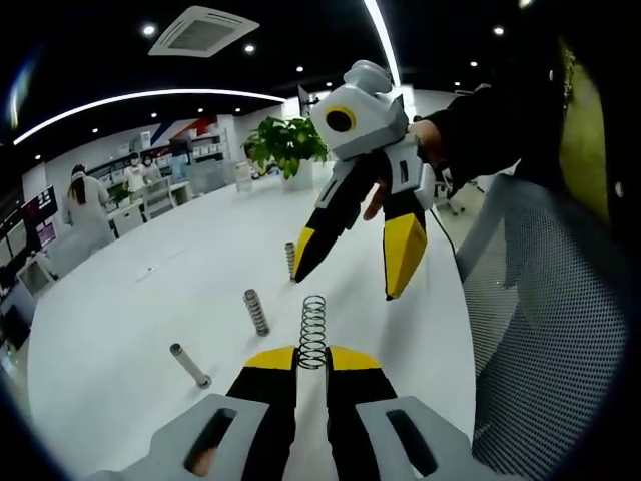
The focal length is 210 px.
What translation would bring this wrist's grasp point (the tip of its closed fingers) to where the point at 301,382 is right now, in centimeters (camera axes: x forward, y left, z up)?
(4.9, 1.5, -6.1)

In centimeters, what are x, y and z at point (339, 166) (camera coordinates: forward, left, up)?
(20.9, -2.5, 8.6)

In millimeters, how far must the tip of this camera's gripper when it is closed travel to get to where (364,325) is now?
117

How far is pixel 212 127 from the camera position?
17.181ft

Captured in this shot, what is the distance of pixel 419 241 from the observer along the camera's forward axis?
0.12m

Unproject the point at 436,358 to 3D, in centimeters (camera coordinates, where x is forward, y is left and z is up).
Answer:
(16.2, -11.8, -10.6)

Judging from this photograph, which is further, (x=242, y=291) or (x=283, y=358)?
(x=242, y=291)

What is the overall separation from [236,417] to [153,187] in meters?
3.15

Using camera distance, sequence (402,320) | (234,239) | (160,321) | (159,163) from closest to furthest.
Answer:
(402,320), (160,321), (234,239), (159,163)

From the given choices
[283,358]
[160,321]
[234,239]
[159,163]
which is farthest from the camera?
[159,163]

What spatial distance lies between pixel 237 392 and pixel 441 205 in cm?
357.6

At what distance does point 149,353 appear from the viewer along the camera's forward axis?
183mm

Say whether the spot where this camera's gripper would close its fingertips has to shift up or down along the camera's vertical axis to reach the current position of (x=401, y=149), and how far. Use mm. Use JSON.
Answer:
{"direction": "up", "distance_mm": 140}

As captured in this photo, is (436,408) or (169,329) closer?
(436,408)

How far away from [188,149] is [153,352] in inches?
174.16

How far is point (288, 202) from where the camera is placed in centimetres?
69.7

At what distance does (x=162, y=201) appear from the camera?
234.9 cm

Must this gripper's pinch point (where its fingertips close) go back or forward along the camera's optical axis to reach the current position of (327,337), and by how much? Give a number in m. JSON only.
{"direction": "forward", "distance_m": 0.094}

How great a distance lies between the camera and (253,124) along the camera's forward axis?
577.8 centimetres

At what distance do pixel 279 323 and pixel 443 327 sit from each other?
0.19 metres

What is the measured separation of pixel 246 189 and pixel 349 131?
89.8cm

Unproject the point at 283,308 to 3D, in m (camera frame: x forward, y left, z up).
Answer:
(0.256, 0.039, -0.073)

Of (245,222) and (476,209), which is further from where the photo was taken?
(476,209)

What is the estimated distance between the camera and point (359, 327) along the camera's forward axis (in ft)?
0.71

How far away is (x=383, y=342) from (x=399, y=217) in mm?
133

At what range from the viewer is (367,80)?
0.440 ft

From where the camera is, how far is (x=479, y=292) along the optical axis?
239 millimetres
